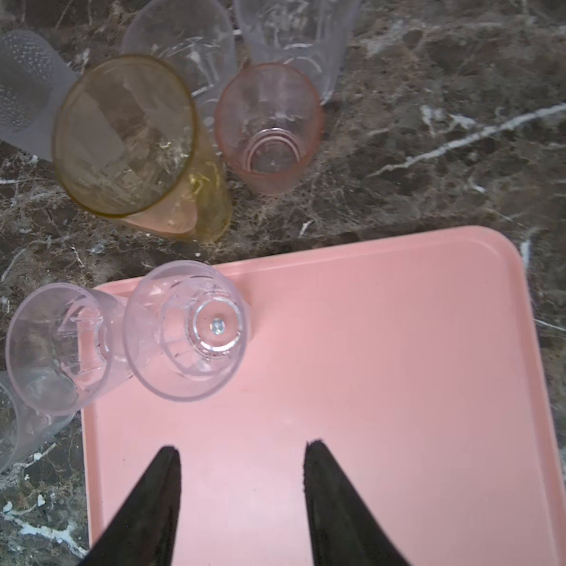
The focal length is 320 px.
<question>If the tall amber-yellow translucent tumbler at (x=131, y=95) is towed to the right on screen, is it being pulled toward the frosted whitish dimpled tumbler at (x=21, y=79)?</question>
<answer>no</answer>
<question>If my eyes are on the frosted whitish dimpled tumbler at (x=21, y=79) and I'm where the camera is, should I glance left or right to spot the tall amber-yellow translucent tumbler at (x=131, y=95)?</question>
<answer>right</answer>
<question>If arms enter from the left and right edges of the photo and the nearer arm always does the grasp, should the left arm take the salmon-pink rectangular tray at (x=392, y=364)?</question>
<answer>no</answer>
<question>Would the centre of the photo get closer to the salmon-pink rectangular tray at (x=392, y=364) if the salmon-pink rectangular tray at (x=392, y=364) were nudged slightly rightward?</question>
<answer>no</answer>
